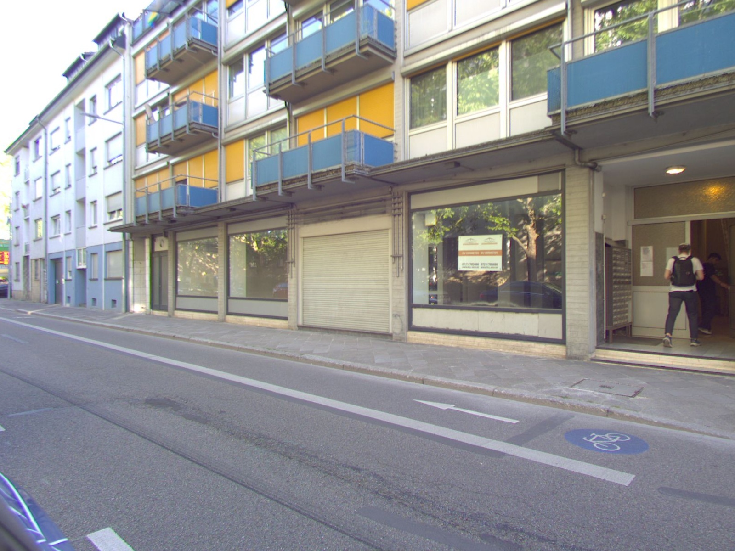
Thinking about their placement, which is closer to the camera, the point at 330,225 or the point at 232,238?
the point at 330,225

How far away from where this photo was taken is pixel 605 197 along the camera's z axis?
817 centimetres

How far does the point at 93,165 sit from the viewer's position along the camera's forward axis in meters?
25.9

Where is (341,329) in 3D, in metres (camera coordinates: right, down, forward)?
(-0.68, 1.36, 11.93)

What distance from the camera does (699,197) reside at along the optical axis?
28.1 ft

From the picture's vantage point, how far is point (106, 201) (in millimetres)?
24220

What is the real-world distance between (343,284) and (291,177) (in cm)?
293

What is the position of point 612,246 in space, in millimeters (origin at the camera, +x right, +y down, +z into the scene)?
(4714, -544, 8637)

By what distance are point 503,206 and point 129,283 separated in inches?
728

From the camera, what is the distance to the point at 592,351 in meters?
7.63

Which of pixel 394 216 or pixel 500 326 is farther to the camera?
pixel 394 216

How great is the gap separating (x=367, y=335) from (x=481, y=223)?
265 inches

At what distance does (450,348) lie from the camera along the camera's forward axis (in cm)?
948

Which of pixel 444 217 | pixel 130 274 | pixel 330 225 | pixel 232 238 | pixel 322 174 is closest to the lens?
pixel 322 174

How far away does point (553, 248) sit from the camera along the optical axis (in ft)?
54.7

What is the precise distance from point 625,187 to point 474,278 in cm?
1111

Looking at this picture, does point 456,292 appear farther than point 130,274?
No

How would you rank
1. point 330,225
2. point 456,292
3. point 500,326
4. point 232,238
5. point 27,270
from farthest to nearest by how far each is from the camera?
point 27,270
point 456,292
point 232,238
point 330,225
point 500,326

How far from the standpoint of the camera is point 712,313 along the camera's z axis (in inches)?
366

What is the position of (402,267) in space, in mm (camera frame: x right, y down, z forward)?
(810, -173, 10367)

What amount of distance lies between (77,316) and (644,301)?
23243 mm

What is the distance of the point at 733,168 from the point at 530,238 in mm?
8272

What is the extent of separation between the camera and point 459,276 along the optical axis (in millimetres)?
19376
